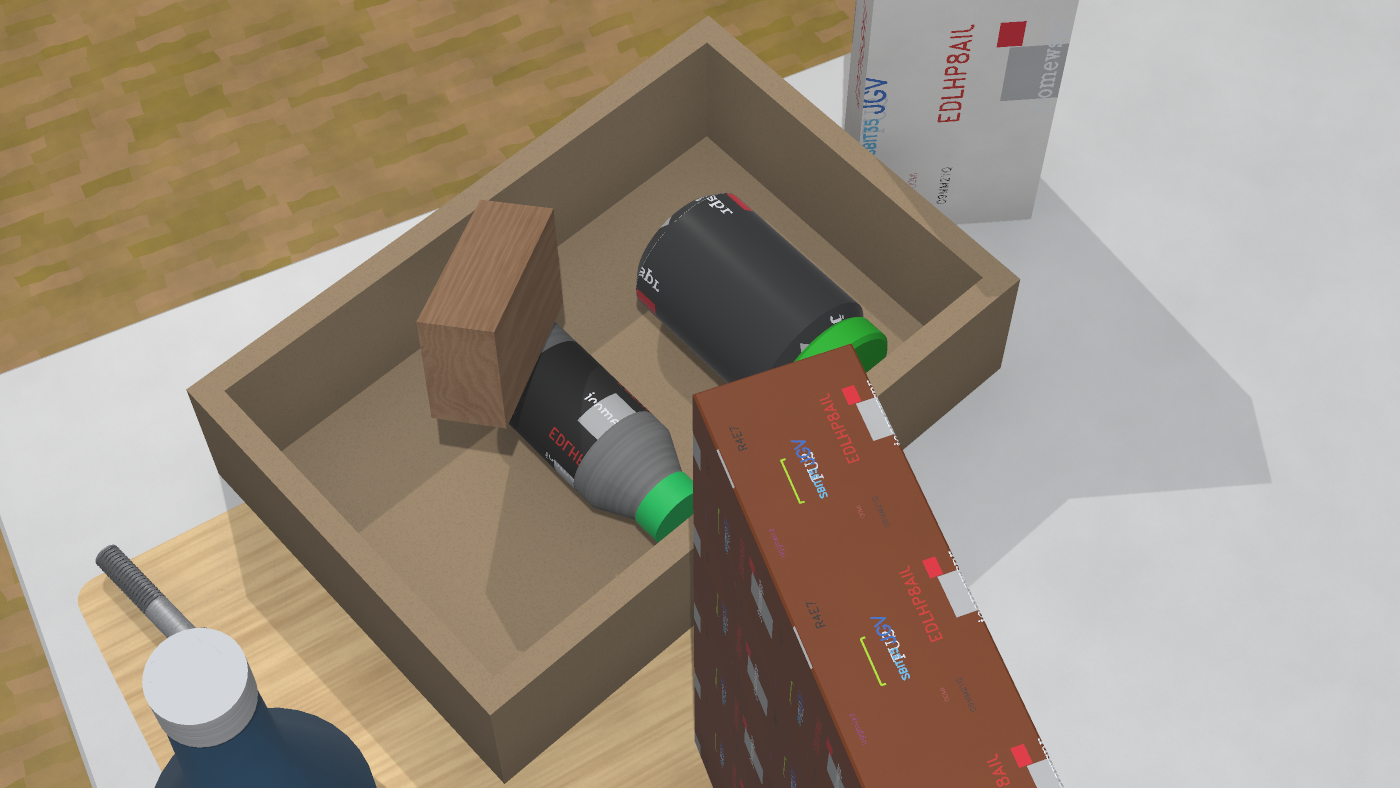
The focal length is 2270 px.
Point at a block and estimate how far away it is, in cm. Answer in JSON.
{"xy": [491, 313], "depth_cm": 92.7}
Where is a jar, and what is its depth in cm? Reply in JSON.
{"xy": [746, 293], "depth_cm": 99.2}
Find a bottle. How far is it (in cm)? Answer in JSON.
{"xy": [602, 438], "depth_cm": 97.5}
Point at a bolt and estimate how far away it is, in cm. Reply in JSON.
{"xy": [142, 591], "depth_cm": 97.7}
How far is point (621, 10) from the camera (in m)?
2.091
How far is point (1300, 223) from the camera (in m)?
1.092
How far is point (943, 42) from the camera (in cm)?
97.0
